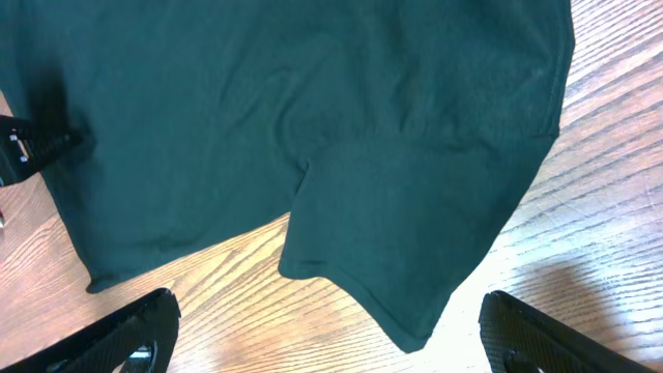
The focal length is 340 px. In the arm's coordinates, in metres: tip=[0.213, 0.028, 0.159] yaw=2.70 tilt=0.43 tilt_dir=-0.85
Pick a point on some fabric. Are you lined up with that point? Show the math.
Fabric: pixel (357, 113)
Going straight down, the gripper lands at: (420, 178)
Gap right in the picture ≈ -0.050 m
Gap up in the picture ≈ 0.044 m
Picture right, in the arm's axes = (cos(yaw), sin(yaw)) = (cos(2.70), sin(2.70)) = (-0.904, 0.427)
Picture up, in the arm's axes = (-sin(yaw), cos(yaw)) = (-0.427, -0.904)
Move = gap right * picture right + gap up * picture up = -0.050 * (-0.904, 0.427) + 0.044 * (-0.427, -0.904) = (0.026, -0.061) m
Goal = tip + move = (0.213, 0.028) + (0.026, -0.061) = (0.239, -0.033) m
Length of the move = sqrt(0.026^2 + (-0.061)^2) = 0.066 m
Lined up (within 0.02 m)? 0.066 >= 0.02, so no
